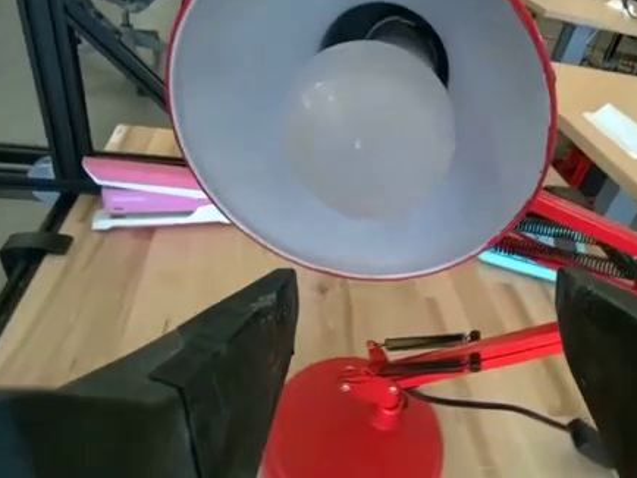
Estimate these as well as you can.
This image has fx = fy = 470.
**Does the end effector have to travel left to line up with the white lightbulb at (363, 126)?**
Yes.

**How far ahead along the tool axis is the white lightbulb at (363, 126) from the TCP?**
Approximately 5.7 cm.

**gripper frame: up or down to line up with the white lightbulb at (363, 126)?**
Up.

